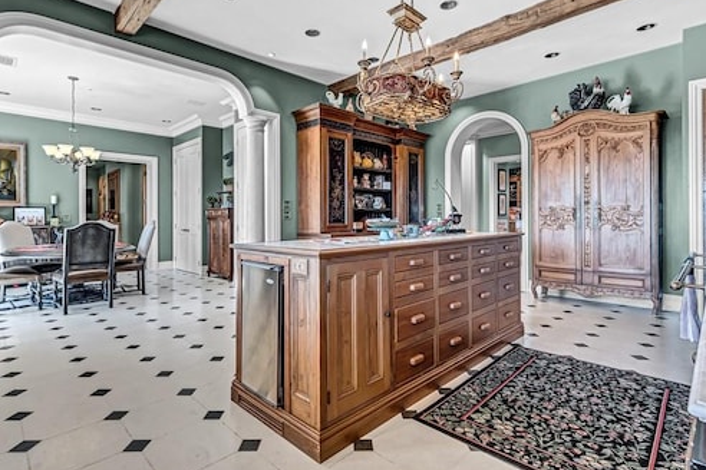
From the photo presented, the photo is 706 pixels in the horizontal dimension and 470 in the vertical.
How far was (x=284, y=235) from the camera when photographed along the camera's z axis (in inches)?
204

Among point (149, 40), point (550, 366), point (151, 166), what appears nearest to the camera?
point (550, 366)

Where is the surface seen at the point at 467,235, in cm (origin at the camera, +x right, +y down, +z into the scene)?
(89, 0, 313)

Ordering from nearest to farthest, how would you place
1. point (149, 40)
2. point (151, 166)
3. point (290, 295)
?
point (290, 295) < point (149, 40) < point (151, 166)

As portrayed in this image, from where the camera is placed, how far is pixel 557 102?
17.4 ft

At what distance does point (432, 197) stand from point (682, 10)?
3777 millimetres

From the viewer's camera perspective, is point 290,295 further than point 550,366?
No

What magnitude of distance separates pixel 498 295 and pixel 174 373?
2.64 meters

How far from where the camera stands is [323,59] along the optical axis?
474cm

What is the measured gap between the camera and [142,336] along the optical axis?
383 centimetres

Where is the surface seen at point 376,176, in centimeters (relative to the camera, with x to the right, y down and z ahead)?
(36, -91, 615)

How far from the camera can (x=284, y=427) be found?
2116 mm

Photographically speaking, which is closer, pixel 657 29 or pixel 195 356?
pixel 195 356

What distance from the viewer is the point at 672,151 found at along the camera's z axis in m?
4.49

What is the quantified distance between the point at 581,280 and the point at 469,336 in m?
2.53

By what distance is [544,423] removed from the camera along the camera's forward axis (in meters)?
2.25

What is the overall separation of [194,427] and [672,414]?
2.67 m

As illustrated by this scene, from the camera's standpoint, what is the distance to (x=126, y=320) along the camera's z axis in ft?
14.3

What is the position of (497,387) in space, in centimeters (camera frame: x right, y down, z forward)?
(94, 100, 267)

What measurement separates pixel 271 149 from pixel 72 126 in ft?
14.9

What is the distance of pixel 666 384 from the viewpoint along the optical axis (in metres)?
2.70

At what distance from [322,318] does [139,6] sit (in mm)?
3012
